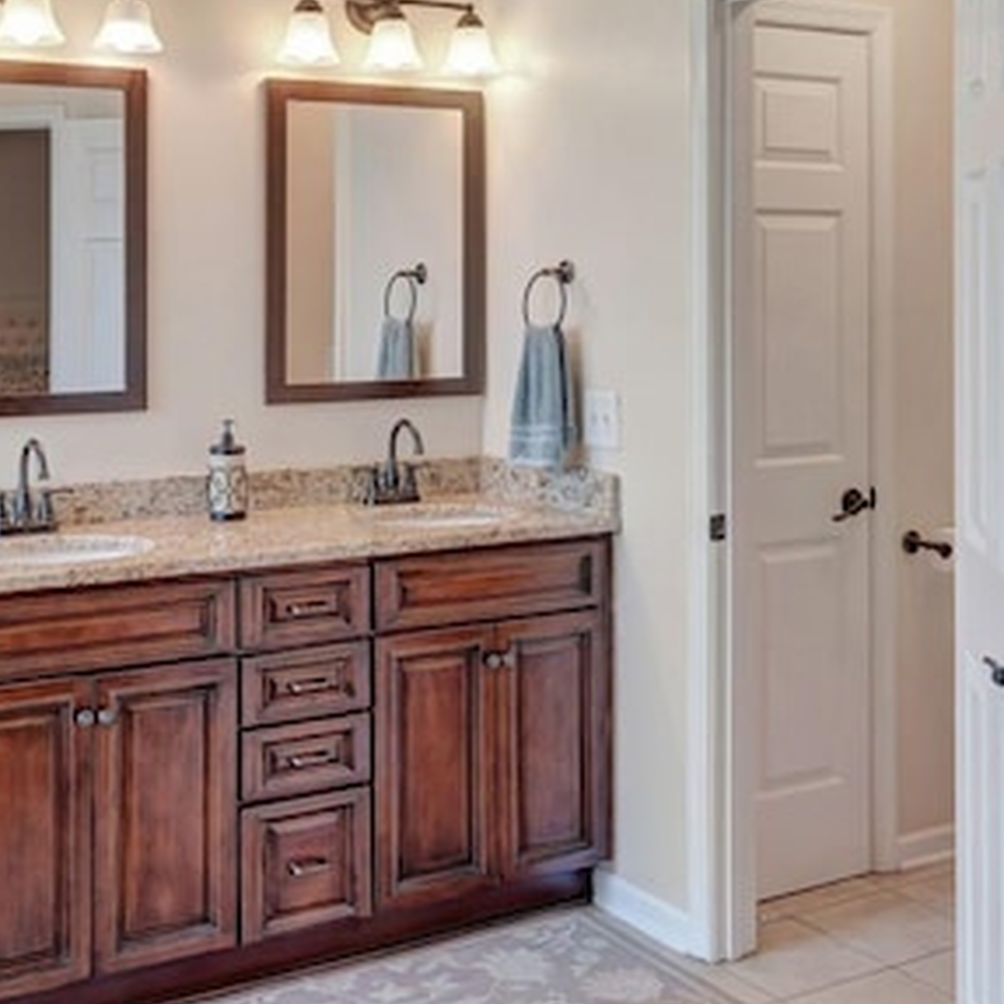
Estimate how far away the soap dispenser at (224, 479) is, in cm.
382.0
